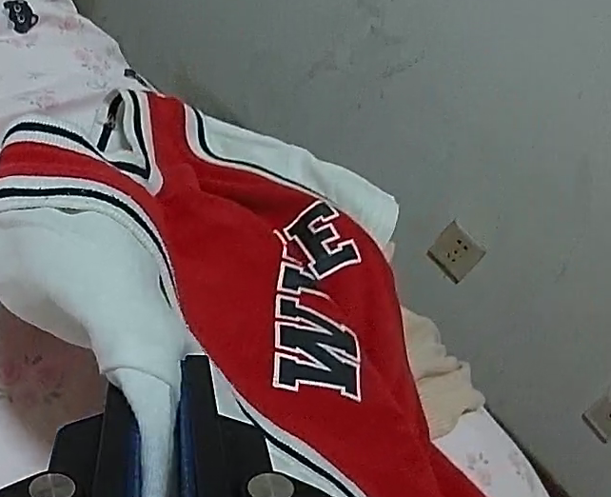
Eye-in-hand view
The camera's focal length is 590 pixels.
> Let me check the distance from the spot at (455,293) to the spot at (163,10).
(1) 60.7 centimetres (2) 91.7 centimetres
2
> From the camera, how far is the spot at (146,386)?
(1) 15.8 centimetres (2) 10.1 centimetres
2
> Looking at this photo, would you say the spot at (388,52) is nearer to the camera than the spot at (236,165)?
(1) Yes (2) No
2
